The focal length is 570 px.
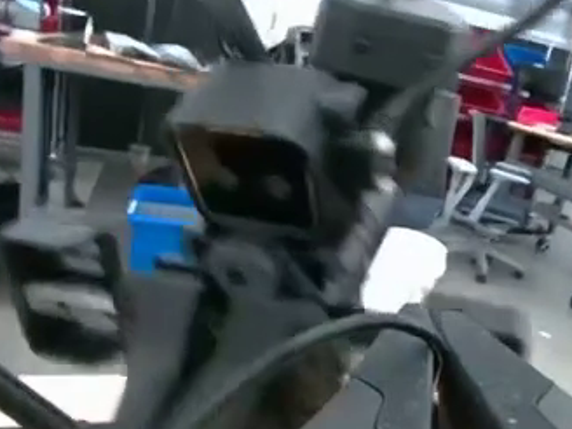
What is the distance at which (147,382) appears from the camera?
6.07 inches

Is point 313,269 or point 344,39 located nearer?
point 313,269

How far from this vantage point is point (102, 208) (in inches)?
103.46

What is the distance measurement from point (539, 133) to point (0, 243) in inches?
156.35

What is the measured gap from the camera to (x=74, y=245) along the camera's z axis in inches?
8.42

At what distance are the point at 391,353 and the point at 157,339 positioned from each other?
0.320 ft

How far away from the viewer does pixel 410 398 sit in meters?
0.067

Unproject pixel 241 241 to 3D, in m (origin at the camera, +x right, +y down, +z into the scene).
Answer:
(-0.014, 0.009, 0.188)

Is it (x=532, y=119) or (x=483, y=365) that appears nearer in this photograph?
(x=483, y=365)

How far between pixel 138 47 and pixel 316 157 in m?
2.195

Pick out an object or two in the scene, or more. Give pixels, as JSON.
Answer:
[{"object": "cord", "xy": [342, 332]}]

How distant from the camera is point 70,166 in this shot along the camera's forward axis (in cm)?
302.2

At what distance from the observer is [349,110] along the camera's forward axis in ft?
0.546

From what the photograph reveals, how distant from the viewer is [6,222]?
2.617 meters

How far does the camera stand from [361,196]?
0.611 ft

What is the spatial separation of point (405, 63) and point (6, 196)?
111.79 inches

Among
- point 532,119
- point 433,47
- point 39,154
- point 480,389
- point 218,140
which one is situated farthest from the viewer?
point 532,119

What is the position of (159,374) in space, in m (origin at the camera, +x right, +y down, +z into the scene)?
(-0.033, 0.043, 0.156)
